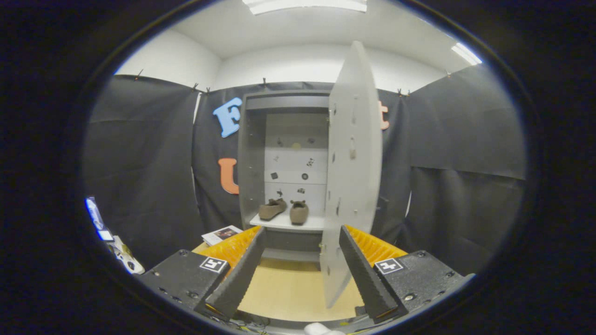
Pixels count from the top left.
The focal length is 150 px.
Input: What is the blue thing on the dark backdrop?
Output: It is a large blue letter F or E.
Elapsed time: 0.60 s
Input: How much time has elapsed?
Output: The elapsed time is 0.60 s.
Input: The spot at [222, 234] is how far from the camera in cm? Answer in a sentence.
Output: From the viewpoint of this photo, the spot at [222, 234] is 74.8 centimeters away.
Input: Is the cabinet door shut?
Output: No, the cabinet door is standing open.
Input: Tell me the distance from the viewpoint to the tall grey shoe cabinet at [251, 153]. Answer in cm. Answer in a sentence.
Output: The camera's distance to the tall grey shoe cabinet at [251, 153] comes out to 65.4 centimeters.
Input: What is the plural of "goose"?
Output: The plural of "goose" is "geese".
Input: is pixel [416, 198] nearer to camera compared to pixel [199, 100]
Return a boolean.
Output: true
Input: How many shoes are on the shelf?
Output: Two shoes.
